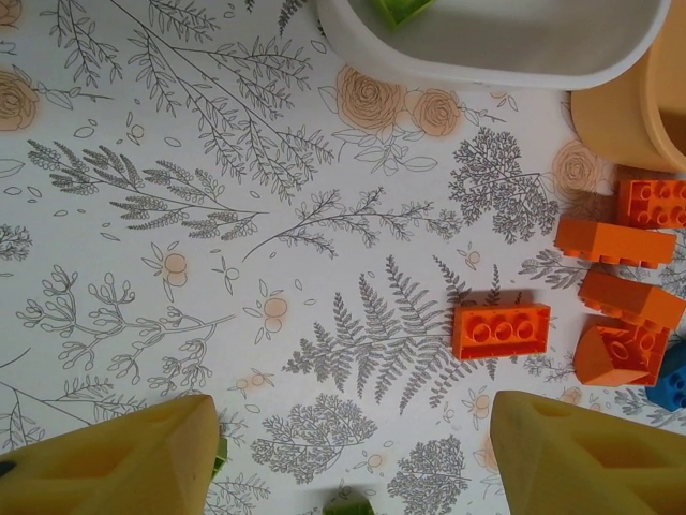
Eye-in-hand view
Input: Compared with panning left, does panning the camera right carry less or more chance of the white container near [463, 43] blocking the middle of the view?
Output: more
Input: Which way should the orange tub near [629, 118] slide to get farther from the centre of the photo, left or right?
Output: right
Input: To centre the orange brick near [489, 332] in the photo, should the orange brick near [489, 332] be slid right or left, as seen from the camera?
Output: left
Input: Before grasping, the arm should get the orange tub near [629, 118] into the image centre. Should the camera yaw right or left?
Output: right
